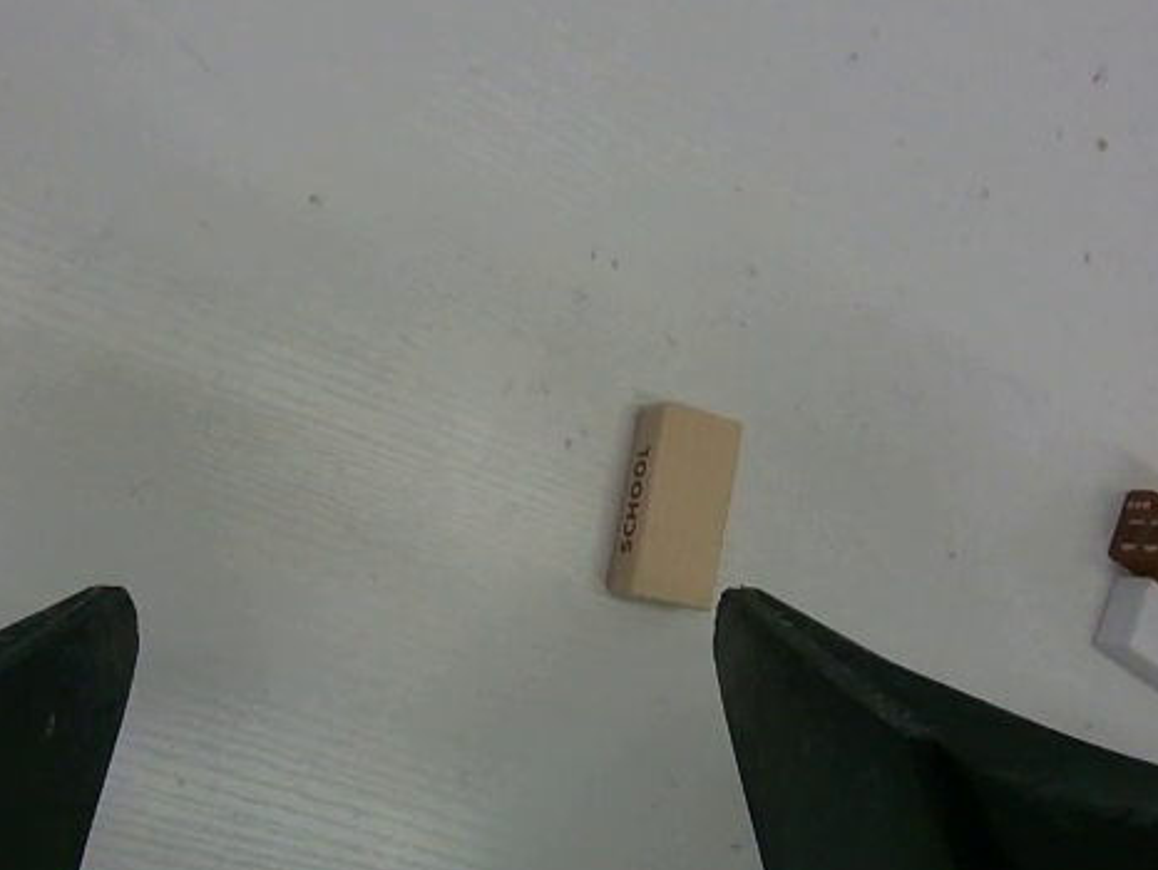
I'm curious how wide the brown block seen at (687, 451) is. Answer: Approx. 3.2 centimetres.
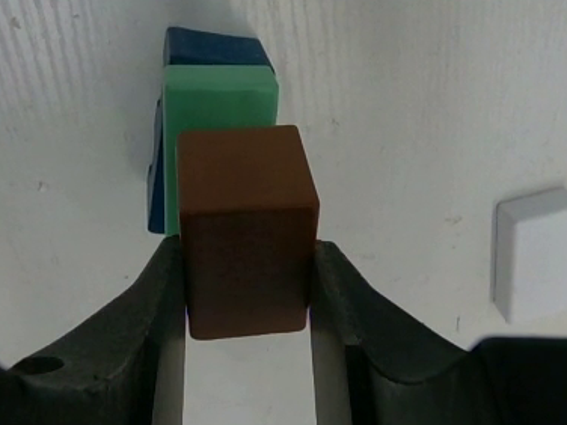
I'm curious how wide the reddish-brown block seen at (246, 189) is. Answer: Approx. 2.8 centimetres.
